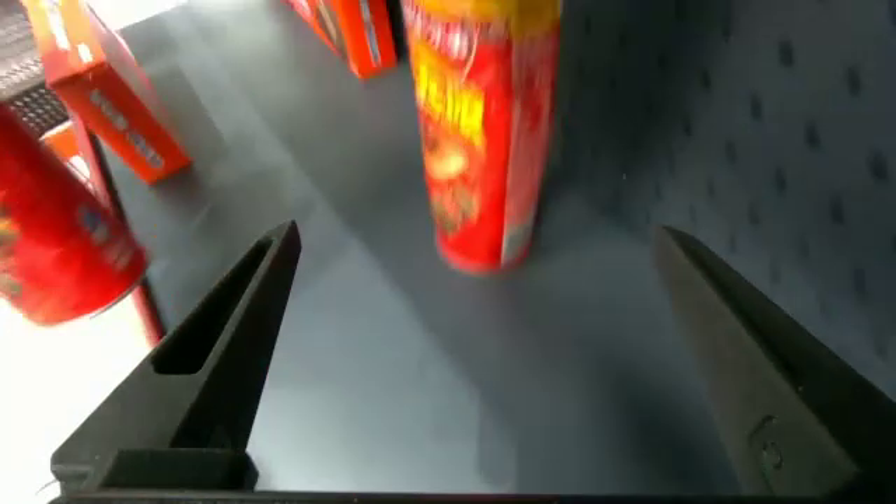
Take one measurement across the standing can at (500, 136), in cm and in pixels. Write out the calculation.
Physical span ≈ 6.9 cm
Edge pixels: (422, 136), (552, 136)
Span in pixels = 552 − 422 = 130 px
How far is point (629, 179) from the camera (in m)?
0.293
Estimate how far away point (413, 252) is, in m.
0.327
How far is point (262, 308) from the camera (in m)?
0.097
